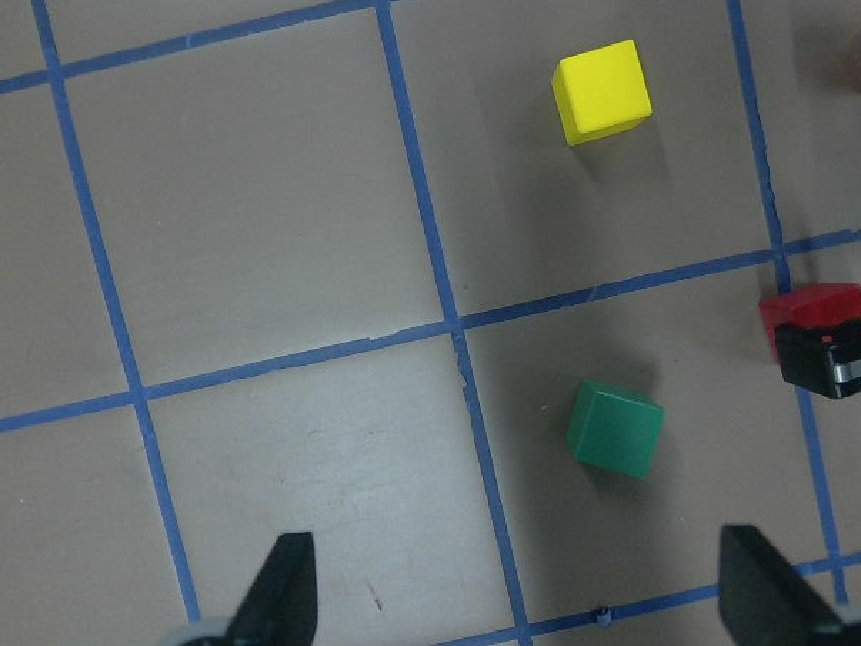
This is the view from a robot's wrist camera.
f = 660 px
- How far is the green cube seen at (614,432) beyond where the jaws currently end, along the gripper axis, in centimetres? Roughly is fine.
- 27 cm
- How far ahead of the fingertips is the red block seen at (817,303), measured along the gripper's pointing direction, in centimetres? Roughly is fine.
- 28 cm
- What's the image-vertical offset of the yellow cube seen at (597,85) from the gripper's line in the wrist camera, in centimetres? Roughly is fine.
- up by 17 cm
- The gripper needs to line up with the yellow cube seen at (597,85); what side-to-side move does that take, in centimetres? Roughly is fine.
- right by 8 cm
- aligned with the green cube seen at (614,432) within 4.7 cm? Answer yes or no.
- no
- What distance along the pointing axis separates the jaws from the yellow cube seen at (597,85), in centimetres? Roughly is fine.
- 28 cm
- To get the tool pointing straight at the red block seen at (817,303), which way do I go and by how much, in centimetres? Roughly is fine.
- right by 22 cm / up by 3 cm
